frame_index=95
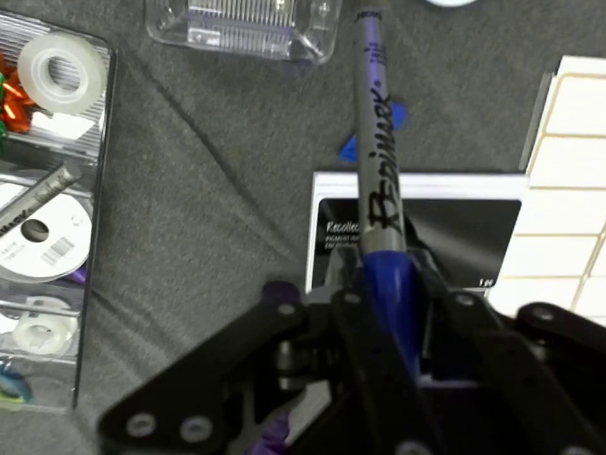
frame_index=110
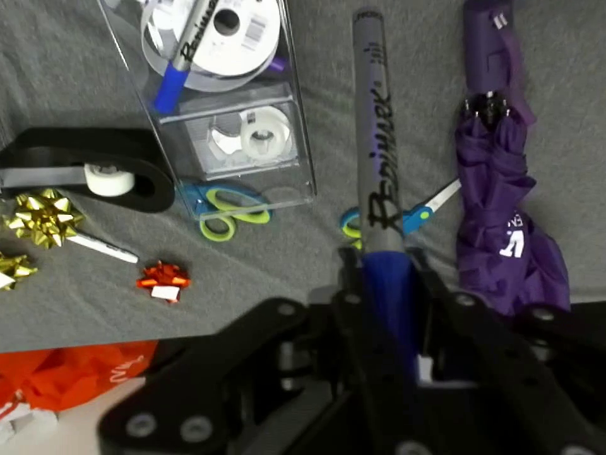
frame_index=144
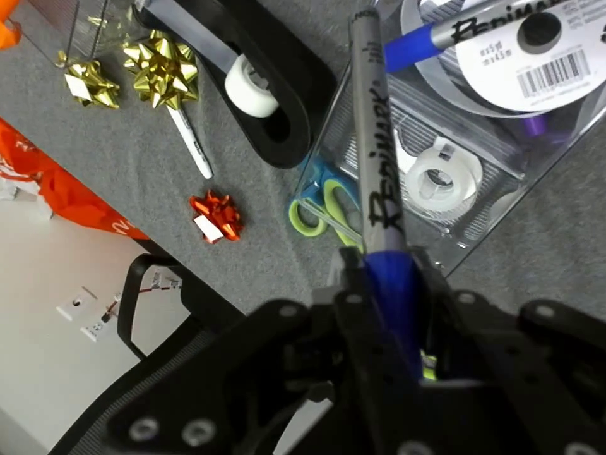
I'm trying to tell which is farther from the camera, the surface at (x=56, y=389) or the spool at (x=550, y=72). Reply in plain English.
The surface at (x=56, y=389) is more distant.
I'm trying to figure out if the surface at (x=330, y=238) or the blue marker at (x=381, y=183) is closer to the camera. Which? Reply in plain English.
Looks like the blue marker at (x=381, y=183).
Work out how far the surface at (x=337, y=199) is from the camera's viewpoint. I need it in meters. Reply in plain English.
Approximately 0.406 m.
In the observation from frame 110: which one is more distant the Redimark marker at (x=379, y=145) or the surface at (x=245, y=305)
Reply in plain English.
Probably the surface at (x=245, y=305).
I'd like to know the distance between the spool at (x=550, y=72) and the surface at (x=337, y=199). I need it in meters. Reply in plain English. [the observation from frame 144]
The distance is about 0.199 m.
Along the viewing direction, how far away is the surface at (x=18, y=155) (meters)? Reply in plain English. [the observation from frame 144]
It's roughly 1.688 m from the lens.
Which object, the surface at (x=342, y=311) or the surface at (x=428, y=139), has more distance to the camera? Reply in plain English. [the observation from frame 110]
Farther: the surface at (x=428, y=139)
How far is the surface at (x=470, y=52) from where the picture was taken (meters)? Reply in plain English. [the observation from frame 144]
The camera is 0.254 m from the surface at (x=470, y=52).
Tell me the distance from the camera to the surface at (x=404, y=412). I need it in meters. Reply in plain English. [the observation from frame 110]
Somewhere near 0.077 m.
